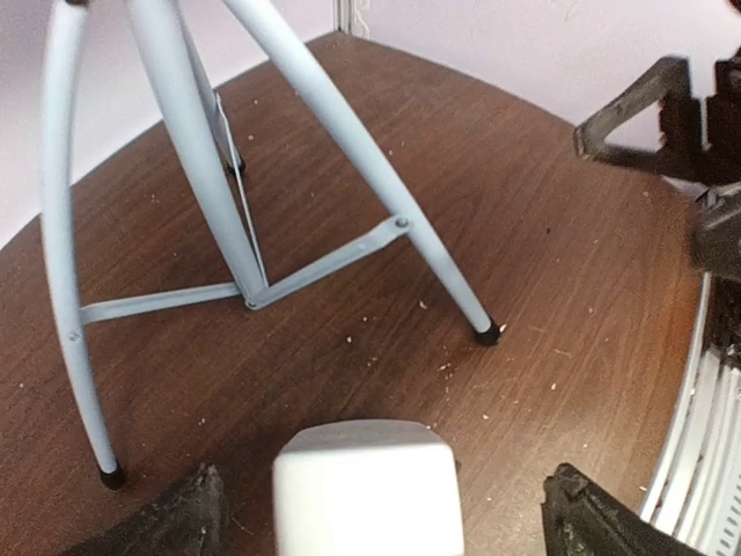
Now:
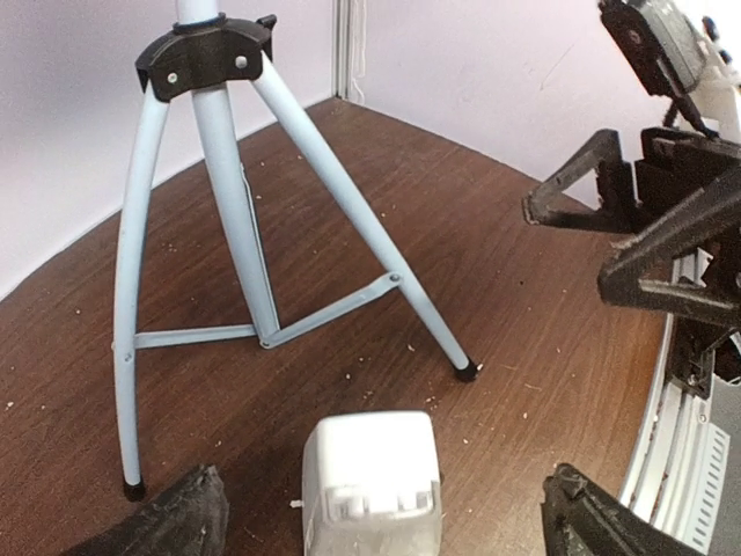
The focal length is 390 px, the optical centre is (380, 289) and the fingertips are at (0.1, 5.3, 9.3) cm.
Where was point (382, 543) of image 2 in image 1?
out of view
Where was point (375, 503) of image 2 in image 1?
out of view
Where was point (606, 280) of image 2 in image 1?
[703, 237]
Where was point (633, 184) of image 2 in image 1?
[702, 124]
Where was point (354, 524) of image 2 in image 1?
out of view
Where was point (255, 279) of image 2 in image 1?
[232, 232]
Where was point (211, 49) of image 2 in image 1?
out of view
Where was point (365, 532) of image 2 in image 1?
out of view
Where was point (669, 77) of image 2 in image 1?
out of view
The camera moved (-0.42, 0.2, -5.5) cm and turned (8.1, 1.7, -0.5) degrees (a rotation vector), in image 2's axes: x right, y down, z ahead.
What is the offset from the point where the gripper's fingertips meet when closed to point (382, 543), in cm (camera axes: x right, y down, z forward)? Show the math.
Match in image 1: out of view, so can't triangulate
Estimated depth ≈ 10.5 cm
Right of the camera ≈ 0.1 cm
Down from the camera ≈ 8.0 cm
Offset = (right, down, depth) - fingertips = (0.1, 8.0, 10.5) - (0.1, 5.3, 9.3) = (0.0, 2.7, 1.2) cm
Would closing now pinch that exact spot? no
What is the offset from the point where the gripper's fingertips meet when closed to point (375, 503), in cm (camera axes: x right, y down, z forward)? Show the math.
Match in image 1: out of view, so can't triangulate
Estimated depth ≈ 10.6 cm
Right of the camera ≈ -0.1 cm
Down from the camera ≈ 6.5 cm
Offset = (right, down, depth) - fingertips = (-0.1, 6.5, 10.6) - (0.1, 5.3, 9.3) = (-0.2, 1.2, 1.3) cm
Would closing now pinch that exact spot? maybe
